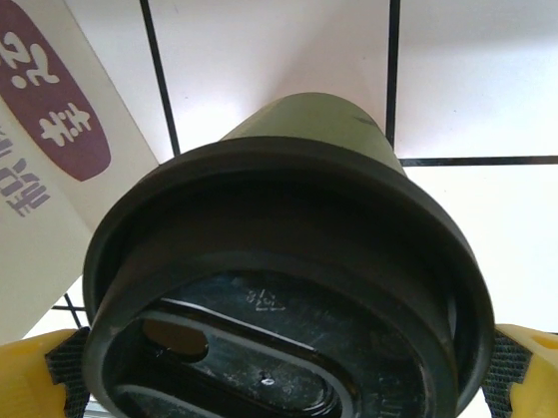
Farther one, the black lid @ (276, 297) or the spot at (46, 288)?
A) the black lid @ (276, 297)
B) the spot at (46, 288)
B) the spot at (46, 288)
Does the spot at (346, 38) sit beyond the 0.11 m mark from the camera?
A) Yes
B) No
A) Yes
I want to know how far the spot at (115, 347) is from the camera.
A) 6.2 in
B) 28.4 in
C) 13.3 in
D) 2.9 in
D) 2.9 in
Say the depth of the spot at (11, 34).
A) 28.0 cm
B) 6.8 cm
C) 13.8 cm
C) 13.8 cm
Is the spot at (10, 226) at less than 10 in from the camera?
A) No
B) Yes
B) Yes
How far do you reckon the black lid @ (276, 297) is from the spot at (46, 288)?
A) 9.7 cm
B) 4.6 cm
A) 9.7 cm
